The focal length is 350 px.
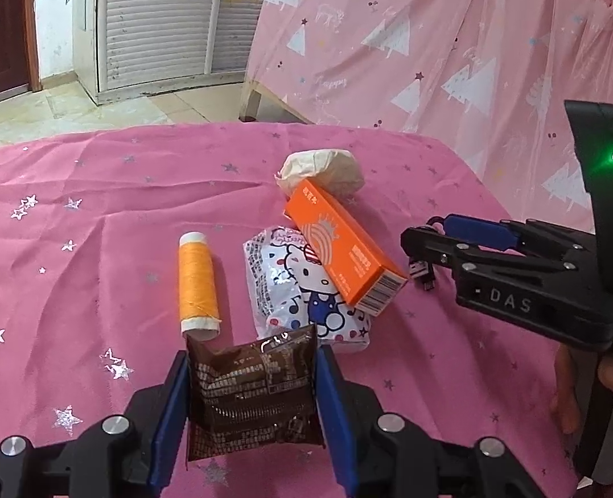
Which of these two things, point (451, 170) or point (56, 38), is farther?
point (56, 38)

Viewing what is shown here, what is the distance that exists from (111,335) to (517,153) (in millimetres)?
1286

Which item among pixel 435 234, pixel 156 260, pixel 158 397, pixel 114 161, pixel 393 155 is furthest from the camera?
pixel 393 155

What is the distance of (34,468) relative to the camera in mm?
48

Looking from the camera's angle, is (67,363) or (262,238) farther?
(262,238)

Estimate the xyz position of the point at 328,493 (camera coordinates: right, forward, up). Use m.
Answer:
(0.013, 0.118, -0.100)

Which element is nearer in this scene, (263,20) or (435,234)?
(435,234)

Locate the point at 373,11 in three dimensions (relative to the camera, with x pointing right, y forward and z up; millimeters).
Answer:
(312, 1172, 969)

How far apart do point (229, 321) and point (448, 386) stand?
4.95 inches

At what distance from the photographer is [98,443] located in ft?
0.188

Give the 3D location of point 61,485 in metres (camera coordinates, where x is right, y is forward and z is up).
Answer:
(-0.052, 0.049, -0.052)

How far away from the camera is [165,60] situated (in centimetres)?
179.1

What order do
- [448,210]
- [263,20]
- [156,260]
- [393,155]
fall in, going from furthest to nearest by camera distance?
[263,20]
[393,155]
[448,210]
[156,260]

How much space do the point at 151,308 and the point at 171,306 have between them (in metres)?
0.010

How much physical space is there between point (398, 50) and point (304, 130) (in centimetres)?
115.5

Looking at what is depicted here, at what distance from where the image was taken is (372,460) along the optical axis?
0.220 feet

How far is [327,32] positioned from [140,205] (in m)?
1.464

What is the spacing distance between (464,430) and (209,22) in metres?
2.331

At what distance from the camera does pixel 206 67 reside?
203.4cm

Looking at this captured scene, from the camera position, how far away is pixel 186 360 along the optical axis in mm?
103

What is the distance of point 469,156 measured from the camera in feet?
3.753

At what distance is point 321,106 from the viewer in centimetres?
146.7

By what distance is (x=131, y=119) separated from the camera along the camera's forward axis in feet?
5.350
